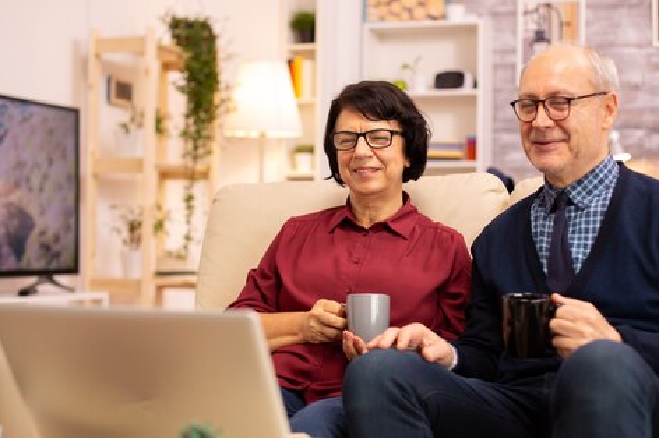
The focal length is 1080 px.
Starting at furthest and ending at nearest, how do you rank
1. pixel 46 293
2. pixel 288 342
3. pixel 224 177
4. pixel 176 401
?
pixel 224 177
pixel 46 293
pixel 288 342
pixel 176 401

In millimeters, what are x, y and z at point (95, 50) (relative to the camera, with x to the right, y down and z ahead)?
(-992, -713, 4594)

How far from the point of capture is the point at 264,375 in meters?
1.16

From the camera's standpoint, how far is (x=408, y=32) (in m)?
6.59

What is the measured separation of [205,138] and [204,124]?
0.21 feet

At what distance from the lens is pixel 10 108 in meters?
3.96

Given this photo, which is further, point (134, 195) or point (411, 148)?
point (134, 195)

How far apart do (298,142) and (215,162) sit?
176 centimetres

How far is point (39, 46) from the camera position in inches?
173

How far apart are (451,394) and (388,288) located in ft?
1.34

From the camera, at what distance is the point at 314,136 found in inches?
253

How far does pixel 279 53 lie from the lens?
6521 millimetres

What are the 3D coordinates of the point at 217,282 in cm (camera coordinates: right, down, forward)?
(-26, 15, 247)

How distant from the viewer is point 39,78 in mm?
4395

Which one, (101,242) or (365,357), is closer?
(365,357)

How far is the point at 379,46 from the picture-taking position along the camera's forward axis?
669cm

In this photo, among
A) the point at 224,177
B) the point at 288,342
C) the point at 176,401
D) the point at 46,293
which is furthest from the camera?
the point at 224,177

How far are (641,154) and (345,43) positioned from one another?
6.18 ft

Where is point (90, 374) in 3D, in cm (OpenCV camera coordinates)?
(-29, 19, 130)

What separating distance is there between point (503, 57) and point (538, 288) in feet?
15.1

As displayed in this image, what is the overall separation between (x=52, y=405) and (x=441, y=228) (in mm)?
1093

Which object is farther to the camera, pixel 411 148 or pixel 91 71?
pixel 91 71

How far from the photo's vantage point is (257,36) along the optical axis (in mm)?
6299
